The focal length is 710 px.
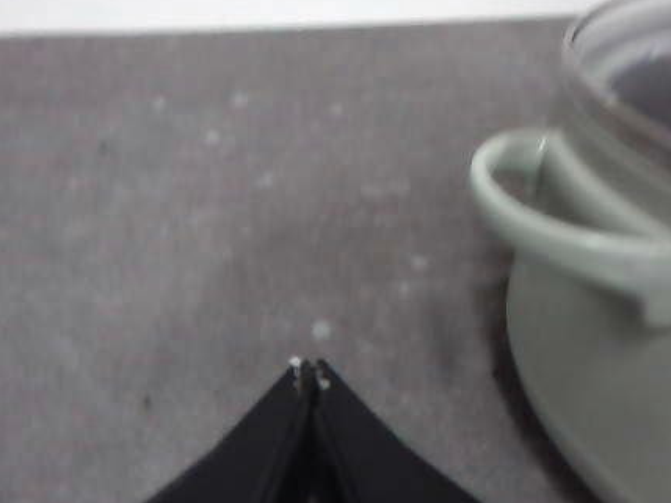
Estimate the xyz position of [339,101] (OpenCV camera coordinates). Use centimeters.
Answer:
(0.3, -12.0, 56.6)

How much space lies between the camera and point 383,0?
2.460 ft

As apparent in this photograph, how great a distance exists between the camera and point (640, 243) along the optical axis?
0.577 feet

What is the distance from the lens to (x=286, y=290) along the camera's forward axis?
35.9 cm

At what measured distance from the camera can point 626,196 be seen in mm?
192

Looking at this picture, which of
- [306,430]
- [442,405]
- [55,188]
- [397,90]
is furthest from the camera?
[397,90]

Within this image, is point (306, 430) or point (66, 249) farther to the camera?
point (66, 249)

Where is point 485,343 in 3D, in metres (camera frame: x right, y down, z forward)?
(0.068, 0.042, 0.327)

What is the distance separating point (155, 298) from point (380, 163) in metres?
0.190

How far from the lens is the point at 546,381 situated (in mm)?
247

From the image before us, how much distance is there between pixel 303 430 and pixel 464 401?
0.200 m

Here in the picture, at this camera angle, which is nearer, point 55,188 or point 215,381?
point 215,381

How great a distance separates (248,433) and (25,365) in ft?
0.814

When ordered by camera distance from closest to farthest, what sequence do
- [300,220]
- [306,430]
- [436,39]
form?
[306,430] → [300,220] → [436,39]

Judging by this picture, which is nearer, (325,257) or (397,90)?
(325,257)

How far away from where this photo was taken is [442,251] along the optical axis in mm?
389

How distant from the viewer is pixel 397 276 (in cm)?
37.0

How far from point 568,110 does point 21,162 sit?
0.388m

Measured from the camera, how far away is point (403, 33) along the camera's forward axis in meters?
0.711

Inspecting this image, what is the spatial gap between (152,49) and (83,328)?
1.369 ft

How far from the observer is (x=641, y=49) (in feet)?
0.939

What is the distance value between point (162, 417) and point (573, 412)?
15.7cm

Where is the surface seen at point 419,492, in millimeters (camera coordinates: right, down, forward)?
(10, 28, 85)
